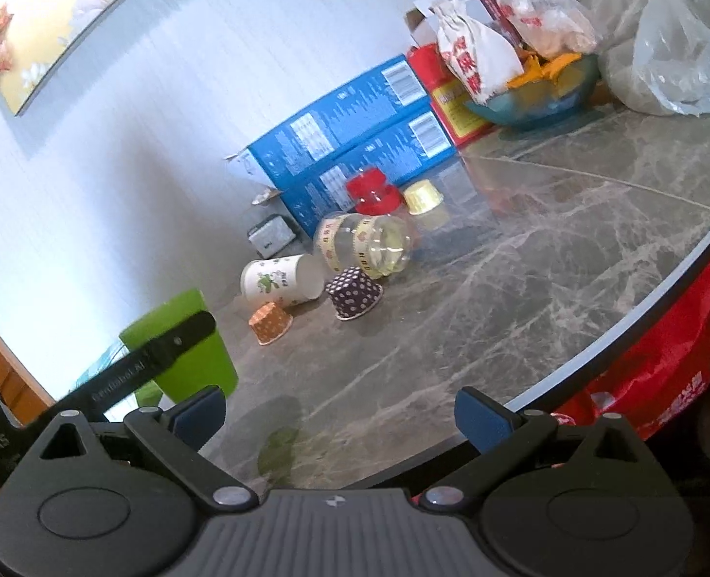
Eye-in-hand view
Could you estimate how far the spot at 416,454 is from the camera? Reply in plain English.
Around 16.2 centimetres.
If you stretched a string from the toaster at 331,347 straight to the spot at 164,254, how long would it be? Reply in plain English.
No toaster in view, so I can't say.
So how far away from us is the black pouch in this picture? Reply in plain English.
I don't see any black pouch in this image.
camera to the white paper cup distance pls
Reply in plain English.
About 38.1 centimetres.
